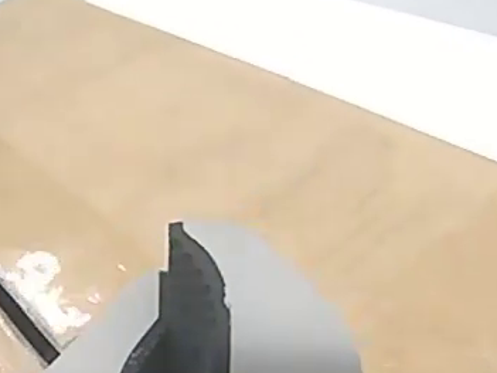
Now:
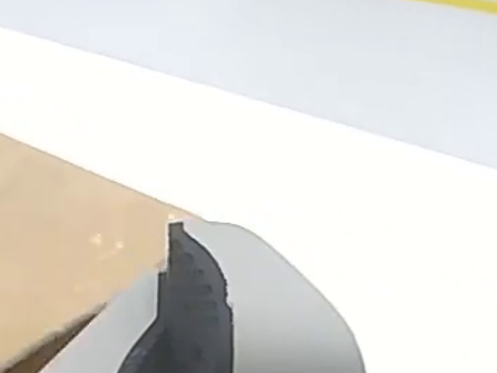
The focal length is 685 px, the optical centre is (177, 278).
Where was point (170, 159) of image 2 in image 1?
[444, 124]
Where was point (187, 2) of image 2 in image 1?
out of view
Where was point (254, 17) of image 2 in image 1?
out of view
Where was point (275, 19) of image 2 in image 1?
out of view
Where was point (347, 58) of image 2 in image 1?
out of view
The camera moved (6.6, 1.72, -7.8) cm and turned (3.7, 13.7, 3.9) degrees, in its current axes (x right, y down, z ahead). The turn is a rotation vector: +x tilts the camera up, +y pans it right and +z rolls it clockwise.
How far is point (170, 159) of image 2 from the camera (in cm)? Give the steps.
Same point in image 1: (444, 124)
Lens distortion: too large to triangulate
Estimated depth ≈ 56.2 cm
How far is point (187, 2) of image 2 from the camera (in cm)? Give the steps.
Same point in image 1: out of view, so can't triangulate
Estimated depth ≈ 229.9 cm
